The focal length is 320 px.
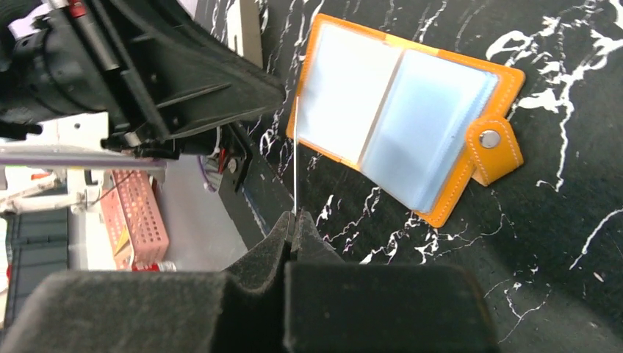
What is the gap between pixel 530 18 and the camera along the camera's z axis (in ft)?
0.557

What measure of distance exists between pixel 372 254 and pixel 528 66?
0.536 feet

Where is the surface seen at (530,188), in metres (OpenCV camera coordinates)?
(0.118, 0.005, 0.170)

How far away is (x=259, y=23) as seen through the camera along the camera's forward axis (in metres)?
0.402

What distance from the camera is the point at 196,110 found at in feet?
0.703

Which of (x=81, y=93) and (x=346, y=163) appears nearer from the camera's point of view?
(x=81, y=93)

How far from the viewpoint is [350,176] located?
278mm

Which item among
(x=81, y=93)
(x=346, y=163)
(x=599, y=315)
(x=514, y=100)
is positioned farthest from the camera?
(x=346, y=163)

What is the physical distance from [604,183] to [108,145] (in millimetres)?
459

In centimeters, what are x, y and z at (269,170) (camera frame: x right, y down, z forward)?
(-5.2, -1.2, 38.9)

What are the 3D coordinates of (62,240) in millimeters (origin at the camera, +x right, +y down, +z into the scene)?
(-1818, 439, 2296)

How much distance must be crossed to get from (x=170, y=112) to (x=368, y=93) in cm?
14.4

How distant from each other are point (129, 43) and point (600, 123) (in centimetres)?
24.8

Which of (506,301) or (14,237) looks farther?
(14,237)

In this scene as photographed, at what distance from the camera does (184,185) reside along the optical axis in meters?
0.652

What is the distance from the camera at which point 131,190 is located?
2.699 ft

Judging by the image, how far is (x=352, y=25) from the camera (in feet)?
0.863

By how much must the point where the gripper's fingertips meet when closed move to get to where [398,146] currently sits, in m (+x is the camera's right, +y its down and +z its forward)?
(0.069, -0.041, 0.075)

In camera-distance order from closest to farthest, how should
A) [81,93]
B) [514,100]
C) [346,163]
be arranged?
[514,100], [81,93], [346,163]

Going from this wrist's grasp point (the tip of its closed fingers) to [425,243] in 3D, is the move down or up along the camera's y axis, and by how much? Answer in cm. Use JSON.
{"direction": "down", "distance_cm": 2.7}

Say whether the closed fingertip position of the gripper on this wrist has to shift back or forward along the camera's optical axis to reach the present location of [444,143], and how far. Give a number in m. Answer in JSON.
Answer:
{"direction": "forward", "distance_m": 0.049}

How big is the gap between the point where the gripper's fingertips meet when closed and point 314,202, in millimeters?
168

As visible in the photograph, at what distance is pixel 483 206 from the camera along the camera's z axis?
0.189 metres

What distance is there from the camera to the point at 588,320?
5.96 inches

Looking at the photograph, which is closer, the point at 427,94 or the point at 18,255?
the point at 427,94

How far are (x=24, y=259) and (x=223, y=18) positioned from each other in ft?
8.533

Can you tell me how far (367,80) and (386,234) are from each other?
0.394 feet
